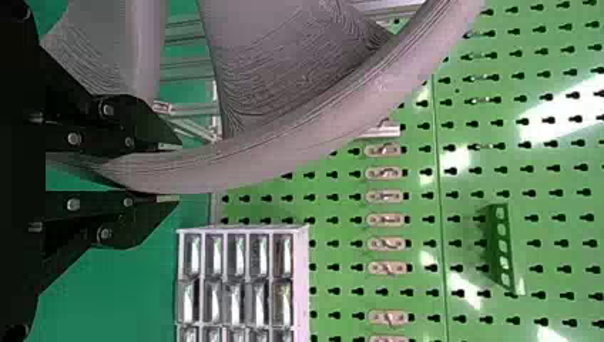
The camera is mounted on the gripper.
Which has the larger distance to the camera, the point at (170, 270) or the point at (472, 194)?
the point at (472, 194)
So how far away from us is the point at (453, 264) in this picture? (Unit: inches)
~24.5 in
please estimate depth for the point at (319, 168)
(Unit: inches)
~26.9 in
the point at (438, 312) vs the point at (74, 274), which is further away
the point at (438, 312)
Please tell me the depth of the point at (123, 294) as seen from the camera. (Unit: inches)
~16.6 in
